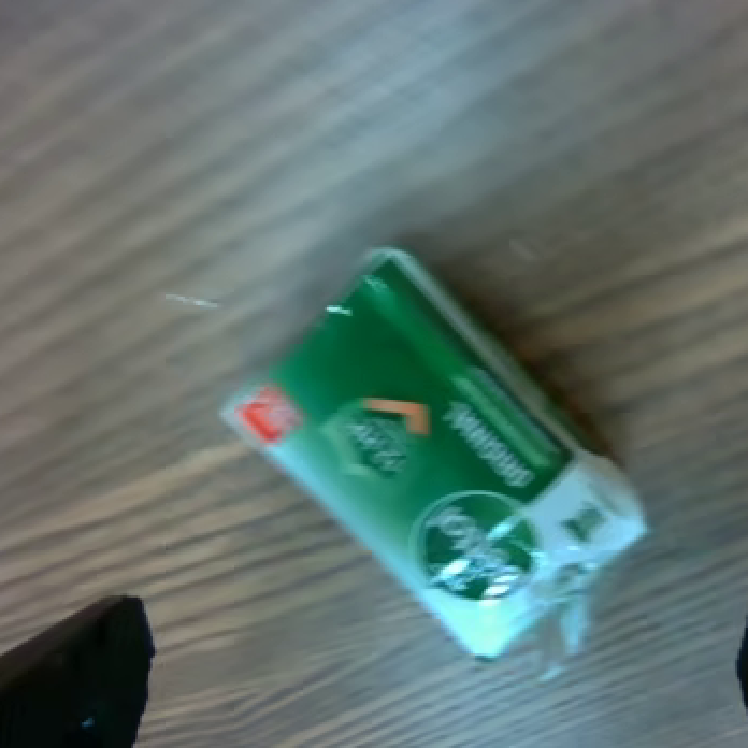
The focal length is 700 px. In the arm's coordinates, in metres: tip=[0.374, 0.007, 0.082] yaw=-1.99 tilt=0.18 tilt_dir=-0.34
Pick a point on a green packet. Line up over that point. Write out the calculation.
Green packet: pixel (409, 426)
Where the gripper would land: (439, 471)
Offset right in the image: about -0.007 m
Offset up in the image: about 0.011 m
Image right, in the arm's axes = (cos(yaw), sin(yaw)) = (cos(-1.99), sin(-1.99)) = (-0.407, -0.913)
Image up, in the arm's axes = (-sin(yaw), cos(yaw)) = (0.913, -0.407)
Move = offset right * image right + offset up * image up = -0.007 * (-0.407, -0.913) + 0.011 * (0.913, -0.407) = (0.013, 0.002) m
Target = tip + move = (0.374, 0.007) + (0.013, 0.002) = (0.387, 0.009) m
Length of the move = sqrt(0.013^2 + 0.002^2) = 0.013 m
Lined up before moving (within 0.02 m)? 0.013 < 0.02, so yes
